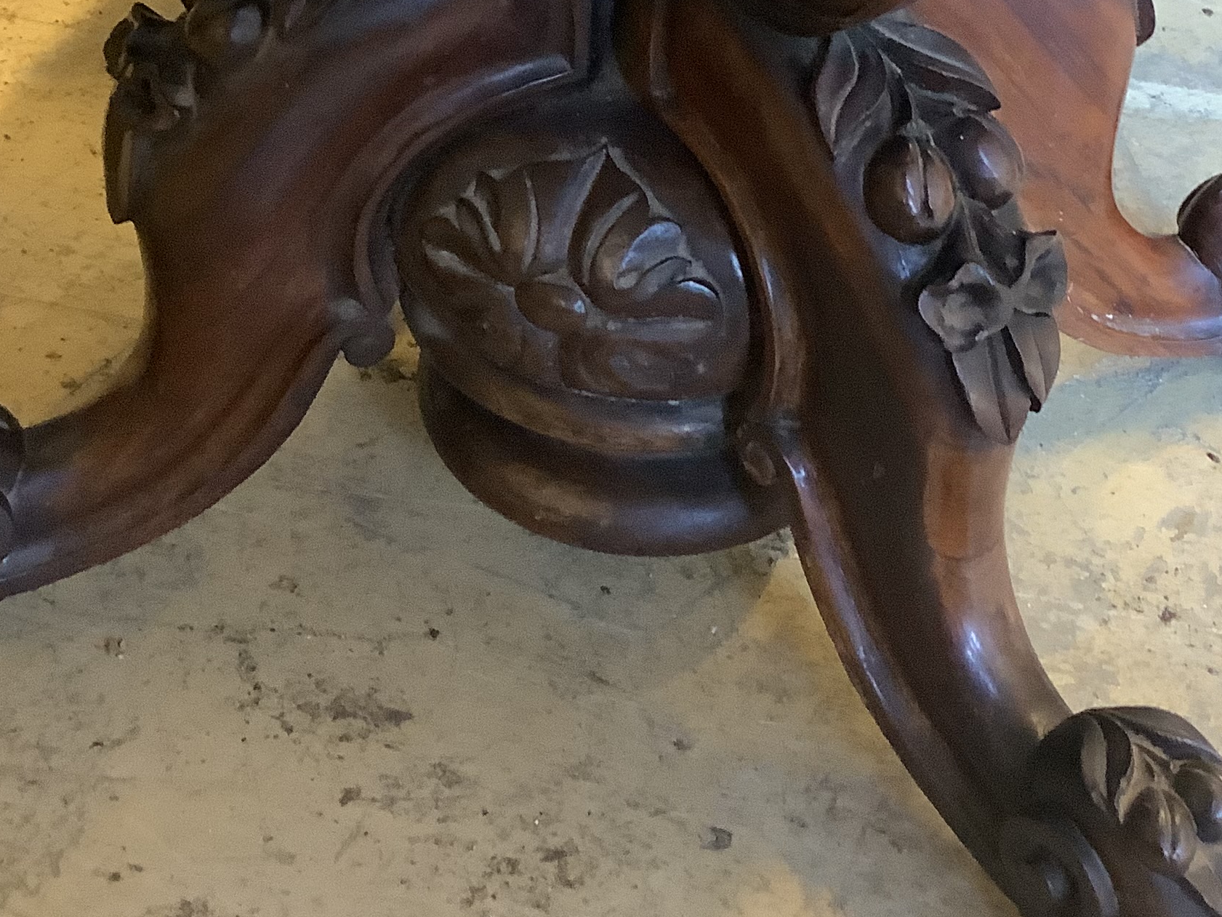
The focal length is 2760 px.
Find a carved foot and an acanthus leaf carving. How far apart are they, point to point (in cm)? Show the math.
Carved foot: pixel (930, 493), depth ≈ 87.9 cm
Acanthus leaf carving: pixel (576, 277), depth ≈ 89.3 cm
Gap across the image ≈ 13.2 cm
Depth gap = 89.3 - 87.9 = 1.4 cm
Straight-line distance = √(gap across the image² + depth gap²) = √(13.2² + 1.4²) = 13.3 cm
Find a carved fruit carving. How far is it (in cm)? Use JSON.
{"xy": [951, 209], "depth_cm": 83.9}
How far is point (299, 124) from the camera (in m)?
0.888
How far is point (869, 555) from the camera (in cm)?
90.9
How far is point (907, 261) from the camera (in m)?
0.845
